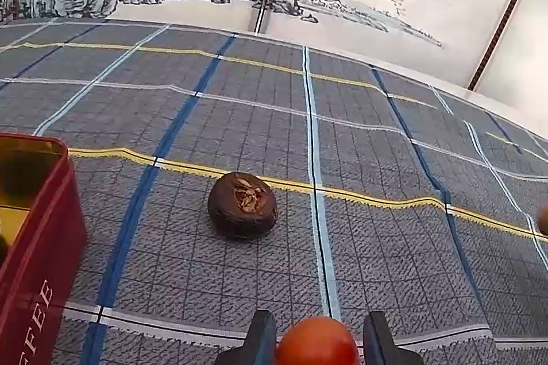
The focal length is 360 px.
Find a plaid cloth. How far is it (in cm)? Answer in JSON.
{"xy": [382, 185], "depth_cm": 25.7}
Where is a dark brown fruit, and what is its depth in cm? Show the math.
Location: (241, 212)
Edges: (207, 205), (277, 205)
Apparent size = 277 − 207 = 70 px
Real size ≈ 3.6 cm
Depth = focal length × real size ÷ apparent size = 360 × 3.6 ÷ 70 = 18.5 cm
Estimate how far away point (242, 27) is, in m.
0.577
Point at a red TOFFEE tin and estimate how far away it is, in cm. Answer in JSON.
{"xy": [54, 209], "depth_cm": 10.6}
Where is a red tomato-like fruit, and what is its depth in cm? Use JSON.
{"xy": [317, 360], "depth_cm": 11.7}
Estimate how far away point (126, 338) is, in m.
0.124
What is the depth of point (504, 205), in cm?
30.4
